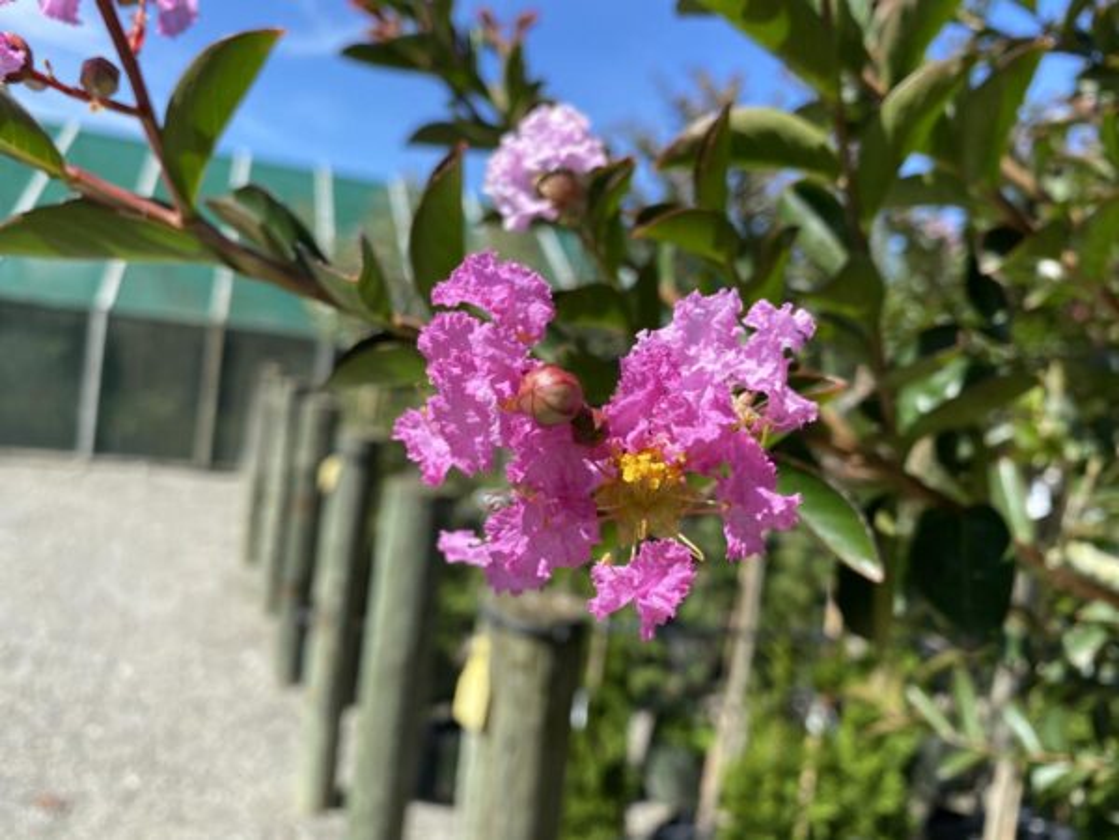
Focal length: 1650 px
How long would a straight line from the flower center at pixel (646,495) to the flower cluster at pixel (610,445) be (metres)?

0.012 meters

Depth estimate for the green leaf at pixel (761,142), please.
A: 0.459 meters
B: 1.145 meters
C: 0.725 meters
D: 0.291 meters

A

Which object has the greater depth, the point at (232,60) or the flower center?
A: the flower center
B: the point at (232,60)

B

I'd like the distance from the camera to the flower cluster at pixel (610,445).
A: 0.504 meters
B: 0.319 meters
C: 0.201 meters

B

what's the real distance the point at (232,60) to the green leaf at pixel (761,142)
A: 0.151 meters
B: 0.071 meters

A

What is the depth value of the point at (377,351)?
A: 0.396 meters
B: 0.089 meters
C: 0.188 meters

A

please estimate depth for the point at (976,101)
A: 0.262 meters
B: 0.154 meters
C: 0.090 meters
D: 0.445 meters

D

How far does the point at (1004,96) lie from the point of view of this shot?
A: 0.800 meters
B: 0.441 meters
C: 1.451 meters
D: 0.243 meters

B

